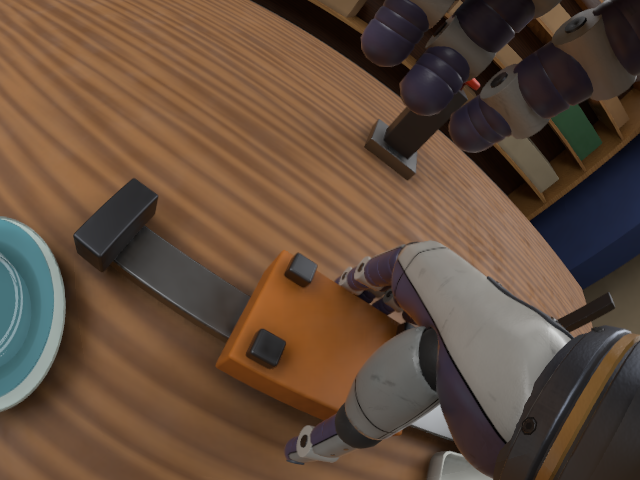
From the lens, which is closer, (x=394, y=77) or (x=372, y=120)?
(x=372, y=120)

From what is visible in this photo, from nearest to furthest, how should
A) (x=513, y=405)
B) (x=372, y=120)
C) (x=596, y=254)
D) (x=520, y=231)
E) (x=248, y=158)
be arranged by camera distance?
(x=513, y=405), (x=248, y=158), (x=372, y=120), (x=520, y=231), (x=596, y=254)

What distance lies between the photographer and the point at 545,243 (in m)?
0.786

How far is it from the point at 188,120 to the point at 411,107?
0.272 m

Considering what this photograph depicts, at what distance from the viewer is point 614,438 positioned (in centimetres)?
2.7

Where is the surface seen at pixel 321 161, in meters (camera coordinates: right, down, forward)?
(0.002, -0.092, 0.359)

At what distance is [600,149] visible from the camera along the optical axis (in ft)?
7.214

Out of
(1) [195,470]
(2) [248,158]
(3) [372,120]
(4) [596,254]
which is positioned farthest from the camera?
(4) [596,254]

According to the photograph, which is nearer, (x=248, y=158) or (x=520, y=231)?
(x=248, y=158)

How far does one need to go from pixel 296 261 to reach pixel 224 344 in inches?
2.94

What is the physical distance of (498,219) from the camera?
60.9cm

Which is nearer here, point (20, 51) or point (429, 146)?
point (20, 51)

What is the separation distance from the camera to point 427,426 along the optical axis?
0.221 meters

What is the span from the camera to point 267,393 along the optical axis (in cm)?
16.9

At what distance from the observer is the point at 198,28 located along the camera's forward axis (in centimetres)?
39.9

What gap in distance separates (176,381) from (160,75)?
0.321m

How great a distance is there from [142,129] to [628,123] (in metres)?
3.813

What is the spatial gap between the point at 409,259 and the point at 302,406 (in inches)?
4.36

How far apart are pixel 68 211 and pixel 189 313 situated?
11.9 centimetres

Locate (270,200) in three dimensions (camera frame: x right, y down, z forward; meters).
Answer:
(-0.045, -0.036, 0.283)

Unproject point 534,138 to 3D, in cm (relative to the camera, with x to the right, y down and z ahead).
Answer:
(240.3, -113.7, 281.4)

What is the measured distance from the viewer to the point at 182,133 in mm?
268

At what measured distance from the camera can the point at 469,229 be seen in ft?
1.597
